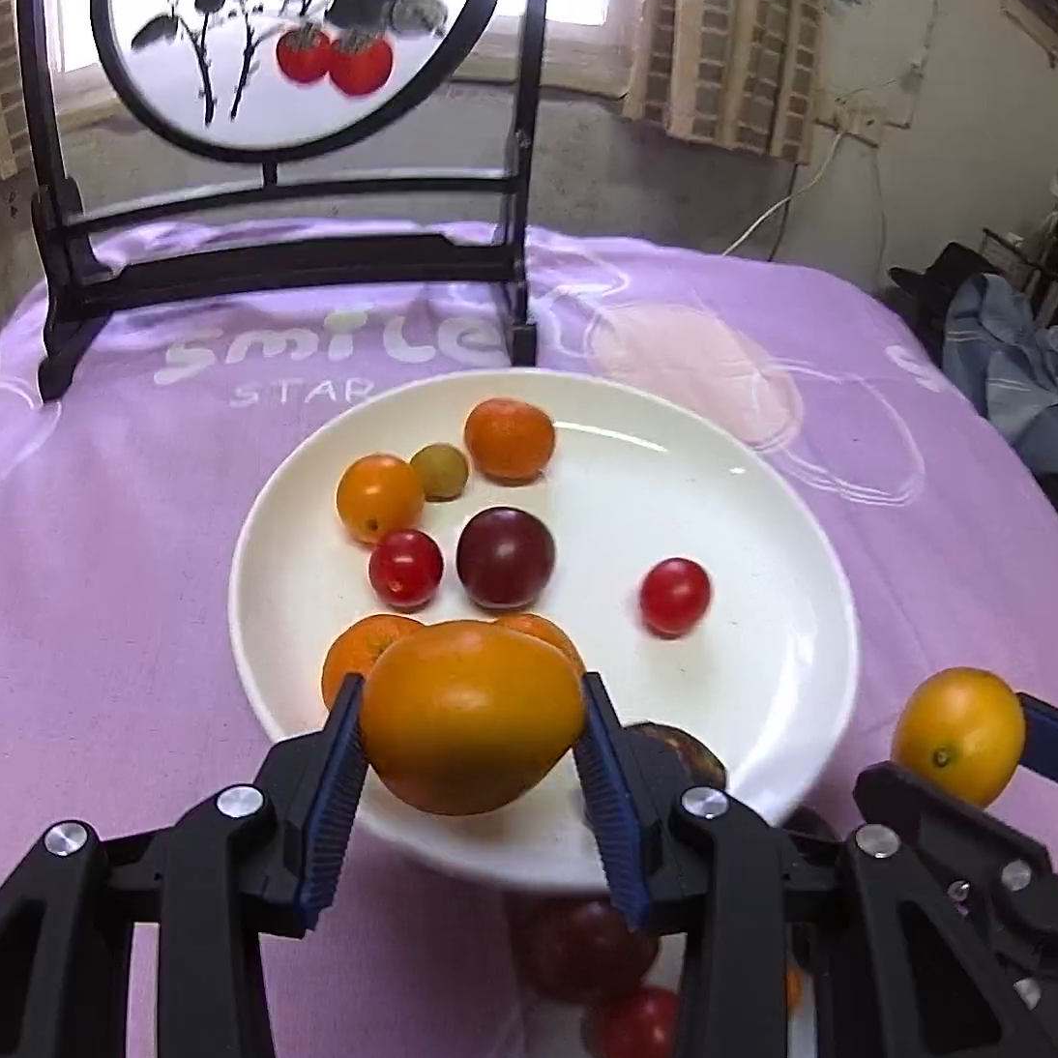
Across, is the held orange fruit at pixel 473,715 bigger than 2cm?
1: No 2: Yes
2
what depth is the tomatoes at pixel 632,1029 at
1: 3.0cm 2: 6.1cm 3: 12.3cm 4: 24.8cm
3
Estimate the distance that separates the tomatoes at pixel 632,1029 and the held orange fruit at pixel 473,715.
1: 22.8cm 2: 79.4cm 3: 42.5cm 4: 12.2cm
4
